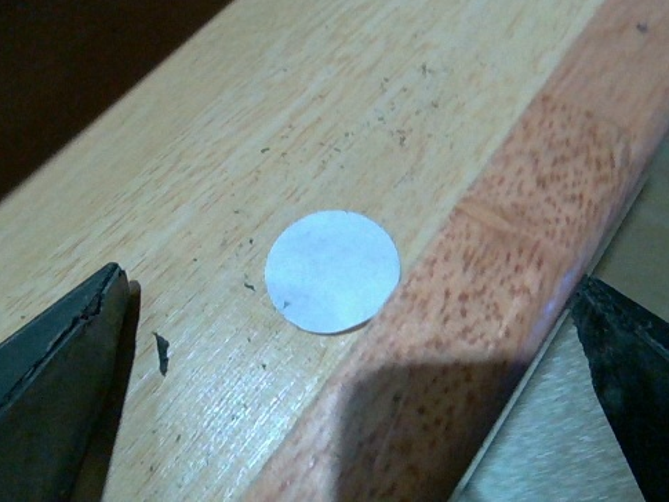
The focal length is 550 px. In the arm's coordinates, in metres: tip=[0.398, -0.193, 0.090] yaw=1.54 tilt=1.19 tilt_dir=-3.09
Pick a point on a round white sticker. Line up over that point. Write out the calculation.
Round white sticker: pixel (331, 272)
Going straight down, the gripper lands at: (348, 294)
Offset right in the picture ≈ -0.002 m
Offset up in the picture ≈ 0.003 m
Picture right, in the arm's axes = (cos(yaw), sin(yaw)) = (cos(1.54), sin(1.54)) = (0.031, 1.000)
Picture up, in the arm's axes = (-sin(yaw), cos(yaw)) = (-1.000, 0.031)
Move = offset right × picture right + offset up × picture up = -0.002 × (0.031, 1.000) + 0.003 × (-1.000, 0.031) = (-0.003, -0.002) m
Target = tip + move = (0.398, -0.193) + (-0.003, -0.002) = (0.395, -0.195) m
Distance to move = √((-0.003)² + (-0.002)²) = 0.004 m
Already lined up (within 0.02 m)? 0.004 < 0.02, so yes
